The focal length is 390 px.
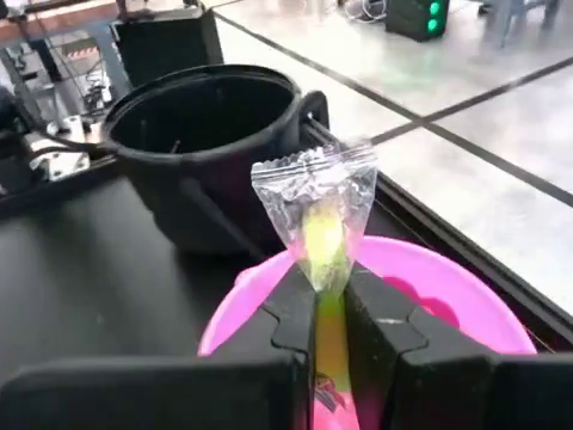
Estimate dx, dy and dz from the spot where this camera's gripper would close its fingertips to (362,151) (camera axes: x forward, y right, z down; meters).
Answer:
(0.007, 0.012, -0.037)

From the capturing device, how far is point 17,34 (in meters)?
1.400

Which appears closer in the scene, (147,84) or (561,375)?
(561,375)

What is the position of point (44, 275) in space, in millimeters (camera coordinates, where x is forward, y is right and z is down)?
(394, -246, 61)

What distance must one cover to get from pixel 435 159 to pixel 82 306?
179.0cm

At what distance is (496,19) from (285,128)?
3.722 meters

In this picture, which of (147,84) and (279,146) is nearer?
(279,146)

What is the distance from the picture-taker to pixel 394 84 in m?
2.536

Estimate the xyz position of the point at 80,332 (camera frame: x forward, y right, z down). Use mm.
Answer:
(336, -179, 102)

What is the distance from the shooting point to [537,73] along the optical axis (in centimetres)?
243.5

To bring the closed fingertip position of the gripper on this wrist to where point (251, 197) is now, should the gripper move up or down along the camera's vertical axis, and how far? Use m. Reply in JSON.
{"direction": "up", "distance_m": 0.032}

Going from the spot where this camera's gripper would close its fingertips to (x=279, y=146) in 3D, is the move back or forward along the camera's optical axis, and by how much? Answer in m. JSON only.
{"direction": "forward", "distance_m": 0.200}

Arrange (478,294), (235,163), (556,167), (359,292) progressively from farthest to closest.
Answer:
(556,167), (235,163), (478,294), (359,292)

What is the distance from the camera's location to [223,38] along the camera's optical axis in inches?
137.14

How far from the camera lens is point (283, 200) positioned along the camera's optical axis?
115 millimetres

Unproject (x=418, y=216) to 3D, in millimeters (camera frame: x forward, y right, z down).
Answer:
(374, 127, 2)

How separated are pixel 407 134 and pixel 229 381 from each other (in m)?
2.166

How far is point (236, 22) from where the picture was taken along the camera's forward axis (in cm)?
384.0

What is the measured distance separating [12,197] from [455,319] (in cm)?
51.5

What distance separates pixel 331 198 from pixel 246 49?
3.401m

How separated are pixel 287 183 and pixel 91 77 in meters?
3.137

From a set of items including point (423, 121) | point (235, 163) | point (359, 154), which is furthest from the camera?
point (423, 121)

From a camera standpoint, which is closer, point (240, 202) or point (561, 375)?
point (561, 375)

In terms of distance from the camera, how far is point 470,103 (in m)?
2.251

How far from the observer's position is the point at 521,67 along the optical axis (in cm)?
252.9

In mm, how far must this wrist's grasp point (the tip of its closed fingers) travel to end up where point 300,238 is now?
13

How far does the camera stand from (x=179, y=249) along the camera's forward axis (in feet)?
1.313
